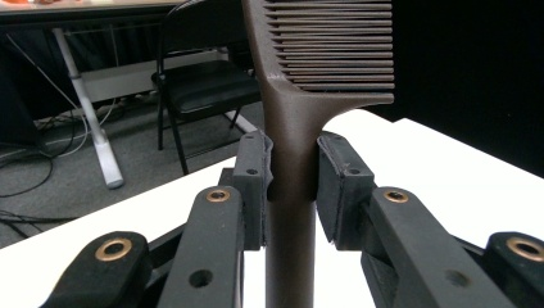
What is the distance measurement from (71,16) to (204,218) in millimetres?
903

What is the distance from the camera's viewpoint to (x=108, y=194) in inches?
48.56

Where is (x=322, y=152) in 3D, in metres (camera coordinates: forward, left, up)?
(0.095, -0.017, 0.001)

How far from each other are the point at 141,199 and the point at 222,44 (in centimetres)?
79.3

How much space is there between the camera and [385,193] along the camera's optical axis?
0.246 ft

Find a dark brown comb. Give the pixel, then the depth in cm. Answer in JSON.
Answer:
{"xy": [291, 128], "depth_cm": 9.9}

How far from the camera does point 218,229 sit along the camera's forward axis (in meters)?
0.06

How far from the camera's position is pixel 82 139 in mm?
1535

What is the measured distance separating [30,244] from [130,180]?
42.98 inches

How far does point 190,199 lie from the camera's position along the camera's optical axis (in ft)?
1.18

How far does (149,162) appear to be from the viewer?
1.42 meters

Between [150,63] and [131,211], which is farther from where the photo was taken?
[150,63]

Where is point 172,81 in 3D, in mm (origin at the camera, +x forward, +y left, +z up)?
(1140, 409, 298)

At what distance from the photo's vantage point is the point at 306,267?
10.5cm

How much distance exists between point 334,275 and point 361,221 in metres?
0.20

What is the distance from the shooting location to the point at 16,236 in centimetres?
104.5

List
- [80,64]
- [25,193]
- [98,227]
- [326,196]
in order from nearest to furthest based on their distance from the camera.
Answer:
[326,196], [98,227], [25,193], [80,64]

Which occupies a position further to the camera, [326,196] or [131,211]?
[131,211]
